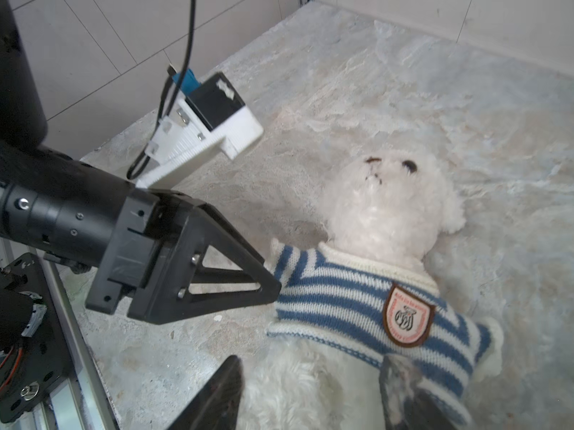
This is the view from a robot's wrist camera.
TCP lateral offset to the small shield-shaped badge near (409, 314) = 7 cm right
